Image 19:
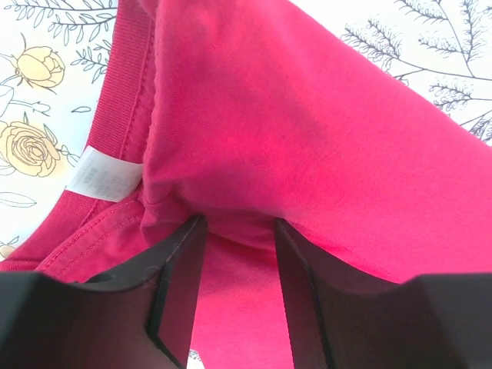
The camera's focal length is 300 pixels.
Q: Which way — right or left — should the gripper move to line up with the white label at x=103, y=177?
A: left
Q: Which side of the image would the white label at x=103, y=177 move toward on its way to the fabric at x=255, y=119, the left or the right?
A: right
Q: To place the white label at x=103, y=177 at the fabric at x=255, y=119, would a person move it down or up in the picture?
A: up
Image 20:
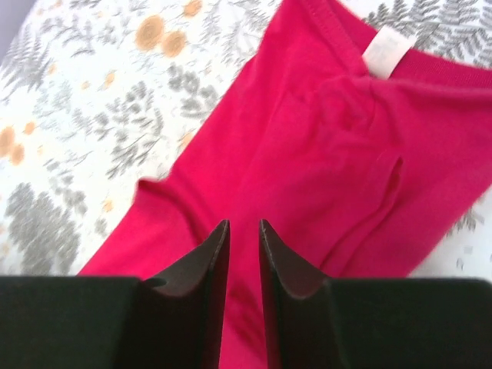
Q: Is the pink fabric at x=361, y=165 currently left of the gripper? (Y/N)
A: N
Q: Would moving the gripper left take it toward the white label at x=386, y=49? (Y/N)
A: N
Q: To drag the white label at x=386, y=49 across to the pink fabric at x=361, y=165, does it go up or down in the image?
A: down
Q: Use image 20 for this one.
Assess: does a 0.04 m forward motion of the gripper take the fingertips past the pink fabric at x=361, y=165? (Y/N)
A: N
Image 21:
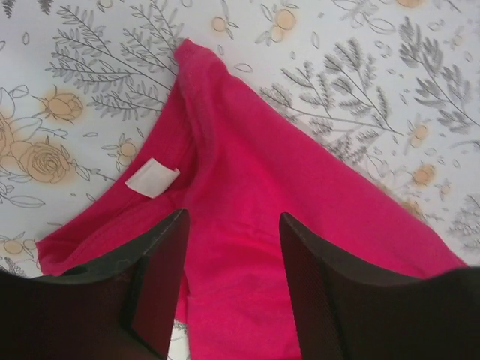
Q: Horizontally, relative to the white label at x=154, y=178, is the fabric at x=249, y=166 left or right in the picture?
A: right
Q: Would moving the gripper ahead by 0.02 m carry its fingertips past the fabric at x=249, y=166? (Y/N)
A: N
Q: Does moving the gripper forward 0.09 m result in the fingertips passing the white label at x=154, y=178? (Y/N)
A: Y
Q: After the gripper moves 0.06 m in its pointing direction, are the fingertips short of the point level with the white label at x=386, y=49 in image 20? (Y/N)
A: Y
